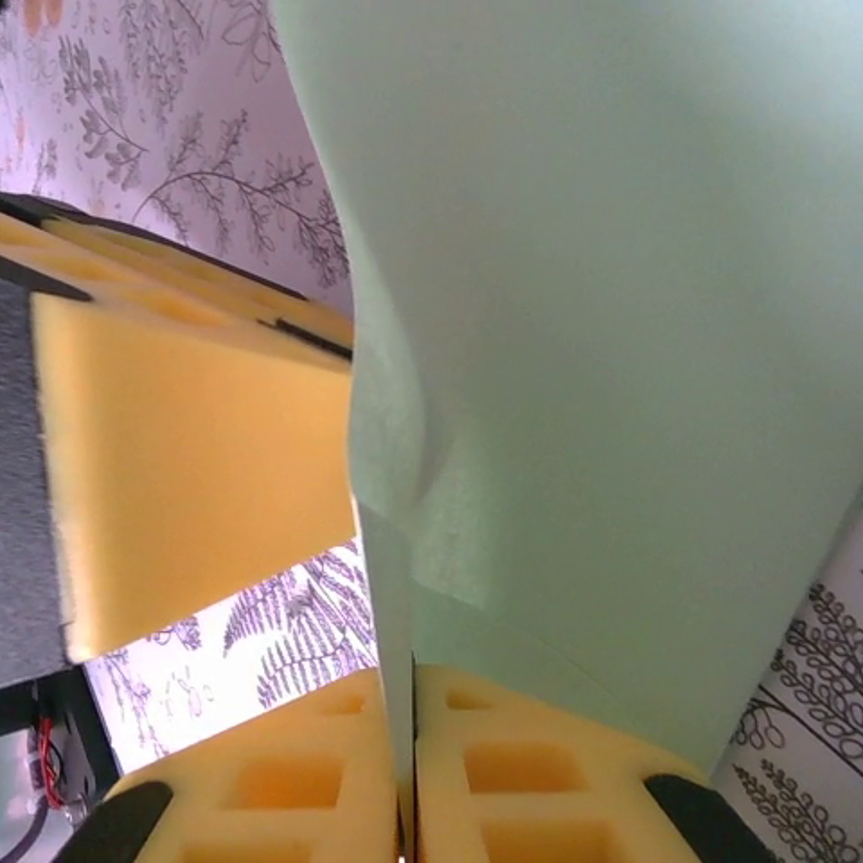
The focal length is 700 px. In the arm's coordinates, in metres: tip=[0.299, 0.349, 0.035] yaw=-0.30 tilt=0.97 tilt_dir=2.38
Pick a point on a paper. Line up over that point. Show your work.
Paper: pixel (624, 324)
Spot straight below the gripper: (474, 673)
Gap right in the image ≈ 0.022 m
Gap up in the image ≈ 0.049 m
Image right, in the arm's axes = (cos(yaw), sin(yaw)) = (cos(-0.30), sin(-0.30)) = (0.955, -0.296)
Image up, in the arm's axes = (-sin(yaw), cos(yaw)) = (0.296, 0.955)
Move = gap right * image right + gap up * image up = 0.022 * (0.955, -0.296) + 0.049 * (0.296, 0.955) = (0.036, 0.040) m
Target = tip + move = (0.299, 0.349) + (0.036, 0.040) = (0.335, 0.389) m
Distance to move = sqrt(0.036^2 + 0.040^2) = 0.054 m
Lined up before moving (within 0.02 m)? 0.054 >= 0.02, so no
